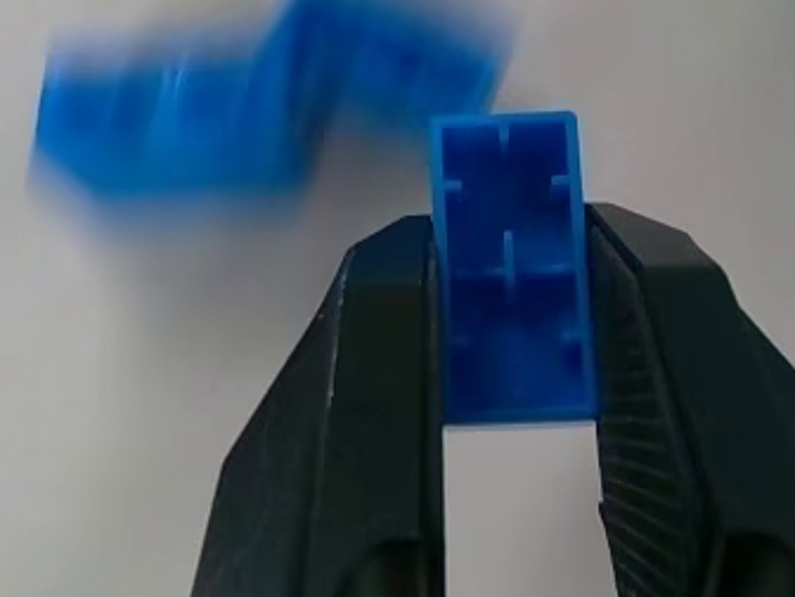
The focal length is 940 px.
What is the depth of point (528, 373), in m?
0.091
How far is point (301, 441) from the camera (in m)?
0.065
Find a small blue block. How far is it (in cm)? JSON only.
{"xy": [512, 264], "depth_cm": 9.6}
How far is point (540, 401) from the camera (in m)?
0.090
